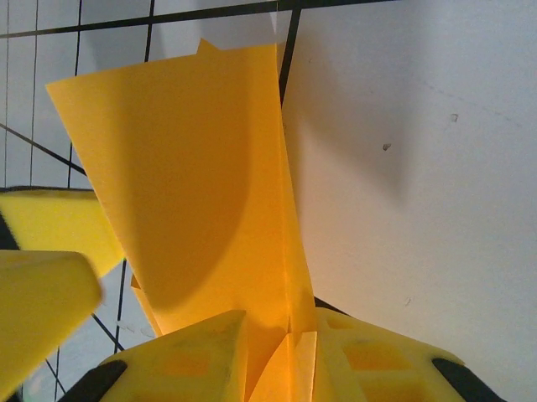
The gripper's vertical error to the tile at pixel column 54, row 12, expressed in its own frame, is 9.3 centimetres up.
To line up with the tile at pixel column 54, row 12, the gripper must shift left.
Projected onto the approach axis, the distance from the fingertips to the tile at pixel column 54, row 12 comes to 24.0 centimetres.
